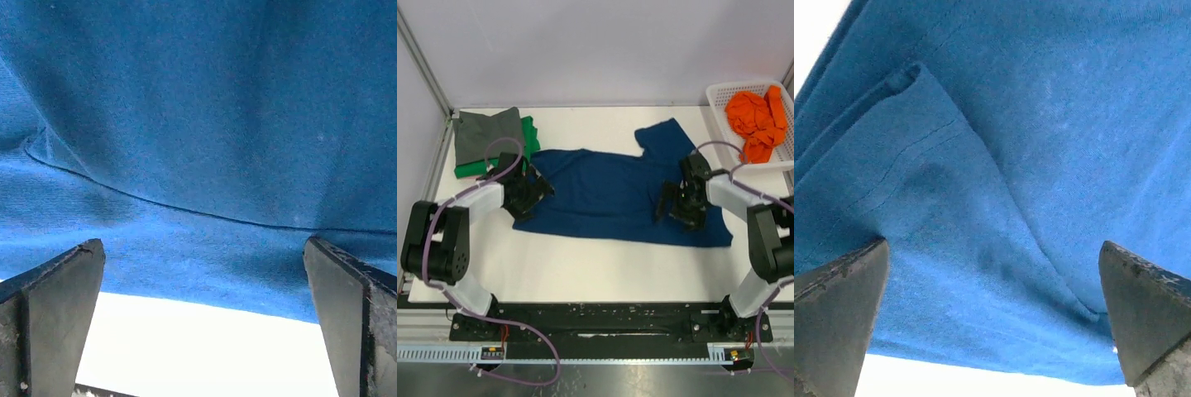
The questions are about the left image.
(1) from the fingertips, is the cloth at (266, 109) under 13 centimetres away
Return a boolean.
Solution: True
